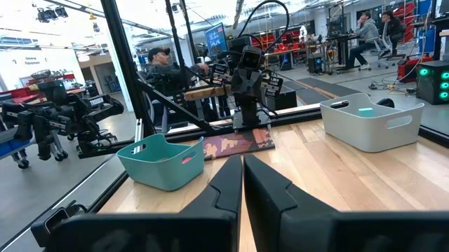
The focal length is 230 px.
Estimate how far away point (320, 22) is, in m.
5.109
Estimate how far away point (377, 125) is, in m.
0.447
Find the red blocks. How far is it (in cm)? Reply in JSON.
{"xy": [187, 160], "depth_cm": 49.7}
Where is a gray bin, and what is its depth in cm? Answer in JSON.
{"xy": [379, 129], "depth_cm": 45.1}
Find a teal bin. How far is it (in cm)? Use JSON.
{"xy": [151, 168], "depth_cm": 47.1}
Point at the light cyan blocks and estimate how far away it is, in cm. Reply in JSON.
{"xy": [365, 110], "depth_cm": 54.0}
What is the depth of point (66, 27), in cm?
418.2
